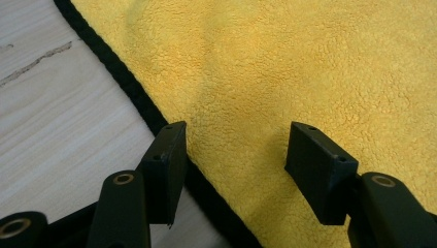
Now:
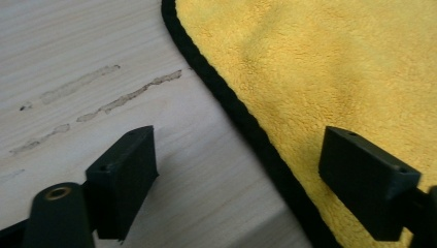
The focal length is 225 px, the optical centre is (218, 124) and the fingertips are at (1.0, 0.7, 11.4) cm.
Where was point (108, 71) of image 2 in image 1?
[2, 51]
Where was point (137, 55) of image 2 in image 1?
[30, 33]
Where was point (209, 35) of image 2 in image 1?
[98, 8]
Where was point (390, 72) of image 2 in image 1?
[252, 19]
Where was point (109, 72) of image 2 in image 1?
[3, 52]
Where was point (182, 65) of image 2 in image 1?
[73, 37]
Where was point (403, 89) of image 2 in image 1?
[262, 32]
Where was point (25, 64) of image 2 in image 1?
out of view
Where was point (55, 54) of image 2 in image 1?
out of view
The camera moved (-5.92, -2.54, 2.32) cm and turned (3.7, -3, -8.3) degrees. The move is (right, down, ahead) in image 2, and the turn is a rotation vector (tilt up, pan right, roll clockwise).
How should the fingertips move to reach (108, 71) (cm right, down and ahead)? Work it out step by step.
Same point in image 1: (2, 51)
Lens distortion: small
With the camera's turn undone = (2, 51) rotated by (-3.7, 3, 8.3) degrees = (39, 42)
Parallax in x = 39 - 108 = -69 px
Pixels from centre = 39 - 218 = -179 px
Depth = (focal length * move right - pixels from centre * move ahead) / parallax = (225 * (-5.92) - (-179) * 2.32) / (-69) = (-1332 - (-415.28)) / (-69) = -916.72 / (-69) = 13.3 cm
Right of the camera = (x - centre x) * depth / focal length = (108 - 218) * 13.3 / 225 = -6.5 cm
Down from the camera = (y - centre y) * depth / focal length = (71 - 124) * 13.3 / 225 = -3.1 cm
From the fingertips = (right, down, depth) - fingertips = (-6.5, -3.1, 13.3) - (1.0, 0.7, 11.4) = (-7.5, -3.8, 1.9) cm
If I closed now, would that point be between the fingertips? no
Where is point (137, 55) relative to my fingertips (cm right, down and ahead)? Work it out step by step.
Same point in image 1: (30, 33)
Lens distortion: small
With the camera's turn undone = (30, 33) rotated by (-3.7, 3, 8.3) degrees = (67, 29)
Parallax in x = 67 - 137 = -70 px
Pixels from centre = 67 - 218 = -151 px
Depth = (focal length * move right - pixels from centre * move ahead) / parallax = (225 * (-5.92) - (-151) * 2.32) / (-70) = (-1332 - (-350.32)) / (-70) = -981.68 / (-70) = 14.0 cm
Right of the camera = (x - centre x) * depth / focal length = (137 - 218) * 14.0 / 225 = -5.0 cm
Down from the camera = (y - centre y) * depth / focal length = (55 - 124) * 14.0 / 225 = -4.3 cm
From the fingertips = (right, down, depth) - fingertips = (-5.0, -4.3, 14.0) - (1.0, 0.7, 11.4) = (-6.0, -5.0, 2.6) cm
If I closed now, would that point be between the fingertips? no
